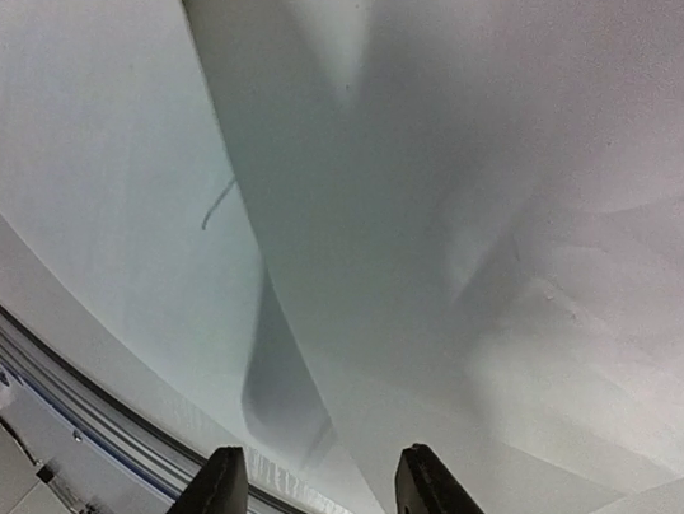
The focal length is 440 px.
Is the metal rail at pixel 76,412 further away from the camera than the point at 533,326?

yes

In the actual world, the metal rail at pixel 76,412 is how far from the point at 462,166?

about 0.331 meters

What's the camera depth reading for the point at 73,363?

about 0.266 meters

